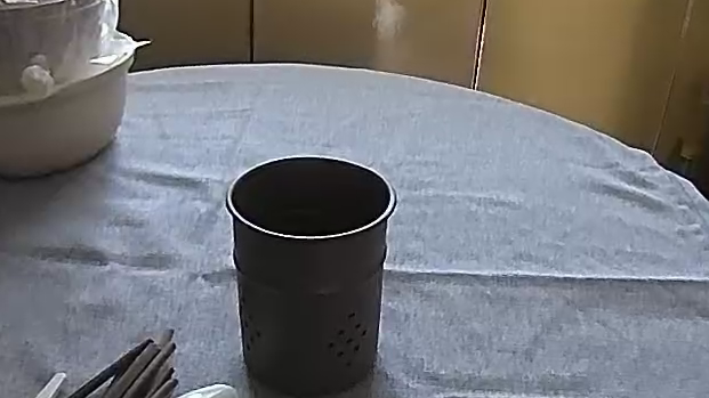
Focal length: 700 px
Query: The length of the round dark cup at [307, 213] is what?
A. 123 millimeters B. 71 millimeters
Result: A.
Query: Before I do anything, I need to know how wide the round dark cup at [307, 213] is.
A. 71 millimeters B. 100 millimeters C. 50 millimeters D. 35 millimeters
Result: A.
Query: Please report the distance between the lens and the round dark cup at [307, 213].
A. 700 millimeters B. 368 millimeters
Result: B.
